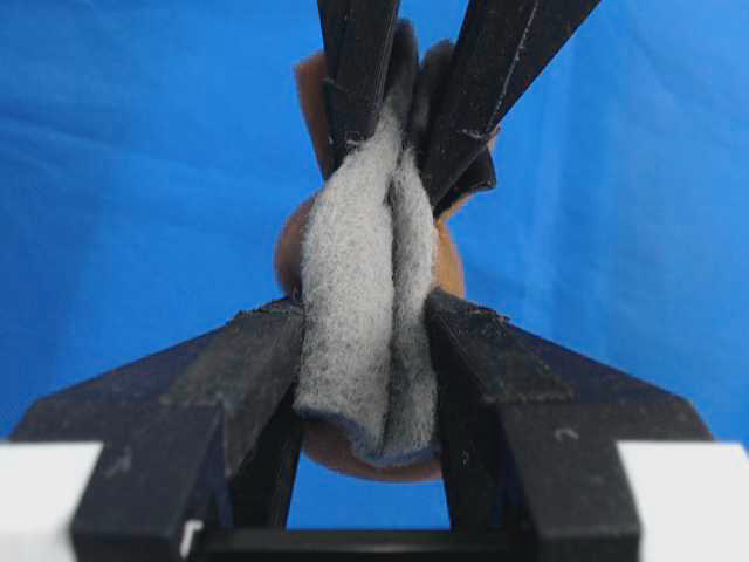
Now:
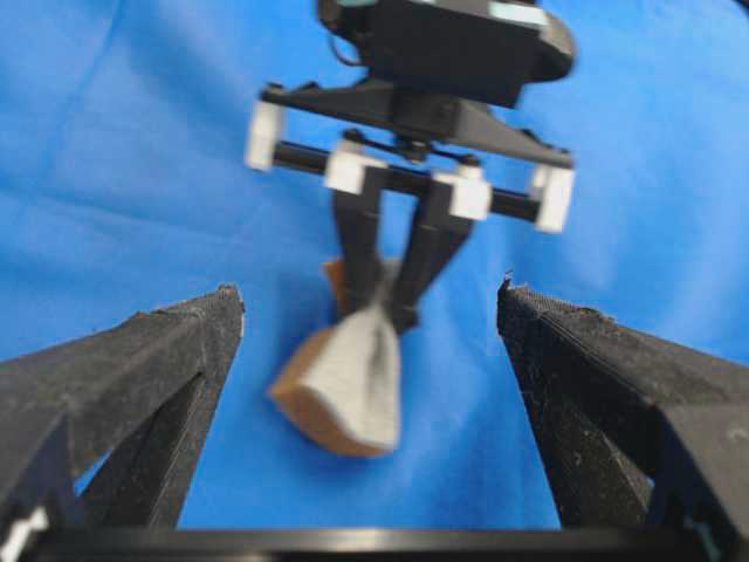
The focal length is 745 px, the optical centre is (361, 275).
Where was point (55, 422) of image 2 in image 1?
on the gripper
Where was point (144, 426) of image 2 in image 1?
on the gripper
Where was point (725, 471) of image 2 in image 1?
on the gripper
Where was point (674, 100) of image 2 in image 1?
out of view
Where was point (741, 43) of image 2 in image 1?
out of view
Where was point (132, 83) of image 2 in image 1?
out of view
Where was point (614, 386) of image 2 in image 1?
on the gripper
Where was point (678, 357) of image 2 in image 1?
on the gripper
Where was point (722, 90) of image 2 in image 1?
out of view
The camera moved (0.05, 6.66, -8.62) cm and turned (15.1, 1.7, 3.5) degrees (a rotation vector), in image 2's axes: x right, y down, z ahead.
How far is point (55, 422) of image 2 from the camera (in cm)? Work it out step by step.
In image 1: it moves with the camera, so can't triangulate
Depth by eye: about 9.1 cm
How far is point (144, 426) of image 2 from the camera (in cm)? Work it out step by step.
In image 1: it moves with the camera, so can't triangulate
Depth by eye: about 13.5 cm
